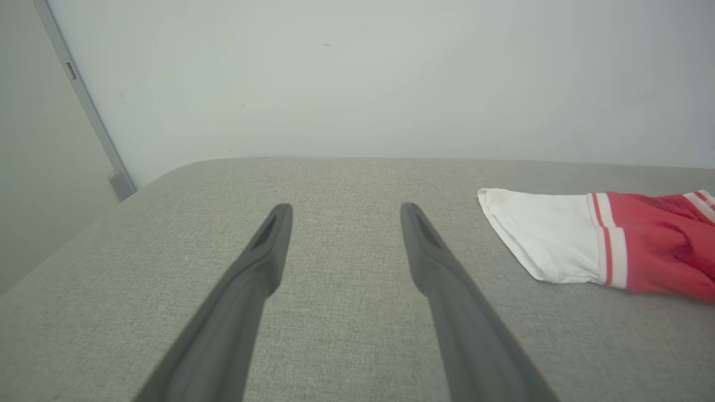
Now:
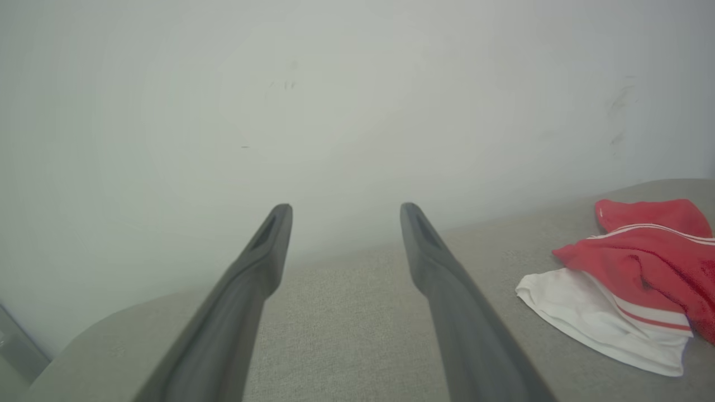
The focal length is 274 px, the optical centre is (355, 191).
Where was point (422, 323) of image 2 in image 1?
[451, 203]
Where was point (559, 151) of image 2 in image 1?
[650, 115]
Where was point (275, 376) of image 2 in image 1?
[323, 208]
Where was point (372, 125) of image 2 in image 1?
[453, 42]
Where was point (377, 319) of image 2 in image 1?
[414, 194]
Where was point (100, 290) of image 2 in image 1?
[190, 150]
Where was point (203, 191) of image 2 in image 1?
[284, 78]
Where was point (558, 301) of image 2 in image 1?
[587, 217]
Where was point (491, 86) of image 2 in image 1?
[593, 22]
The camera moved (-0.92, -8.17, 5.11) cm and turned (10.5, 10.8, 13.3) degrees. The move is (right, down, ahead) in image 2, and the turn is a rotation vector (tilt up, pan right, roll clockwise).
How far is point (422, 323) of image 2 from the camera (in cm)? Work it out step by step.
Same point in image 1: (451, 203)
Lens distortion: small
Without the rotation = (451, 203) rotated by (-10.5, -10.8, -13.3) degrees = (403, 236)
Disparity in y = 236 − 323 = -87 px
Pixels from centre = 236 − 191 = 45 px
Depth = (focal length × move down − pixels from centre × move ahead) / disparity = (274 × (-8.17) − 45 × 5.11) / (-87) = (-2238.58 − 229.95) / (-87) = -2468.53 / (-87) = 28.4 cm
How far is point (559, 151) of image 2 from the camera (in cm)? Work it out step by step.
Same point in image 1: (650, 115)
Lens distortion: too large to triangulate
Depth ≈ 62.9 cm
